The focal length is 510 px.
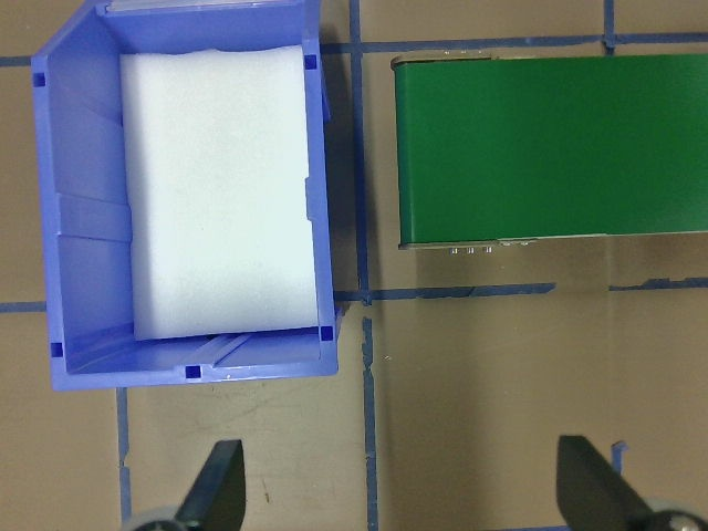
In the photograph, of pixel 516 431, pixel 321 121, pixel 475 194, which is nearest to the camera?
pixel 321 121

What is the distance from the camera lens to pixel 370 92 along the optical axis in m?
0.488

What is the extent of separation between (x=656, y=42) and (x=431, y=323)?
1.123 feet

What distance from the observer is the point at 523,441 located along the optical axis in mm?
492

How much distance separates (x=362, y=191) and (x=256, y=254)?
0.388 feet

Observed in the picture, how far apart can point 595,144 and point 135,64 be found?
0.402 m

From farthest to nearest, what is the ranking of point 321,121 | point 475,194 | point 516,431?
point 516,431 → point 475,194 → point 321,121

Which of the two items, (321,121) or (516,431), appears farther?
(516,431)

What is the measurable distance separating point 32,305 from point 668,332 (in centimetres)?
61.4

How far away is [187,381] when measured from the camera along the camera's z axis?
1.162 feet

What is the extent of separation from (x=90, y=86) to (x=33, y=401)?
0.306m

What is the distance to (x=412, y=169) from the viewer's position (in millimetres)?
420

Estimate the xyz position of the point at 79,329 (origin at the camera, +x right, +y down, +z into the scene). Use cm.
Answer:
(-20.7, 4.7, 38.0)

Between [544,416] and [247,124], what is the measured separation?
38.9 cm

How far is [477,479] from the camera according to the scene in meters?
0.494

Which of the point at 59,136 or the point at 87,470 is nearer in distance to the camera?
the point at 59,136

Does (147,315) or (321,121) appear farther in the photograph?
(147,315)

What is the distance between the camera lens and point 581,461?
0.125 metres

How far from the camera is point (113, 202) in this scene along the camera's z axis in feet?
1.415

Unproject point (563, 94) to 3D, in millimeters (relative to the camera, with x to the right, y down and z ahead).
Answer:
(168, -140, 418)

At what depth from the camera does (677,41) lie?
48.4cm

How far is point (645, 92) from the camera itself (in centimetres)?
41.8

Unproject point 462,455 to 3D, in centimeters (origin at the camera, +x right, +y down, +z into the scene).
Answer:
(10.1, 18.2, 49.3)
